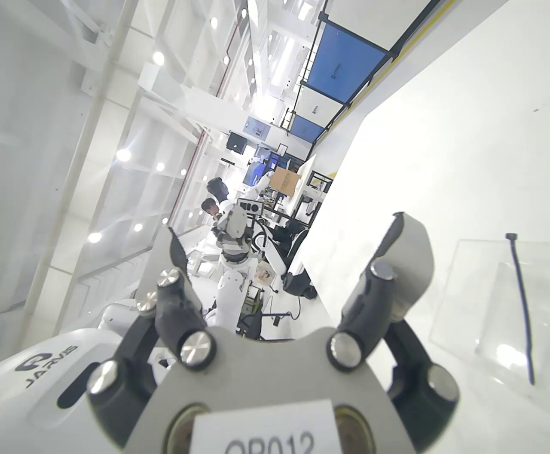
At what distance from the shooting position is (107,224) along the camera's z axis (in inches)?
161.14

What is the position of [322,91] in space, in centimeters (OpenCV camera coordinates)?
(73.2, -210.0, 320.2)

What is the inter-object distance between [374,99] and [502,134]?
2.661 meters

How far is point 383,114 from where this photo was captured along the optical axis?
1.786 feet

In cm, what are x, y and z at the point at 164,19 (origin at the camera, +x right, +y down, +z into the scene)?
(-228.1, -394.7, 378.3)

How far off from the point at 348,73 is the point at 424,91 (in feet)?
9.891

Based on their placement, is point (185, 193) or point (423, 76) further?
point (185, 193)

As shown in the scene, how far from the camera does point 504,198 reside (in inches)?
7.60

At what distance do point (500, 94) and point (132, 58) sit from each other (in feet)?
17.536

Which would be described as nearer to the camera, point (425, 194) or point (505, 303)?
point (505, 303)

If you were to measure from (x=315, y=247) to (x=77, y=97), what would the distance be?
4568mm

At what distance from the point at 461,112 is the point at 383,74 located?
9.494ft

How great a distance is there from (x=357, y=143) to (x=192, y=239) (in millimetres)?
6132

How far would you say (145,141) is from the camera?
4361mm

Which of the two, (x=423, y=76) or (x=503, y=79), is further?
(x=423, y=76)

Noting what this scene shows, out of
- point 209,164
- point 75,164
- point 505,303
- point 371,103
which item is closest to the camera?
point 505,303

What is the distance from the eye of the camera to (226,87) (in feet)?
19.508

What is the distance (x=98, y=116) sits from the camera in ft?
10.997

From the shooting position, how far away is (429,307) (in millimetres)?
219

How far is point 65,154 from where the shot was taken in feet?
10.245

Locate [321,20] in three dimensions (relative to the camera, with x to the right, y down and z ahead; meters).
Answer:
(0.502, -2.312, 2.257)

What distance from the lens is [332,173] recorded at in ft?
9.098

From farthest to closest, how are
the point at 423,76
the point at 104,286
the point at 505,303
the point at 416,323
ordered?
1. the point at 104,286
2. the point at 423,76
3. the point at 416,323
4. the point at 505,303
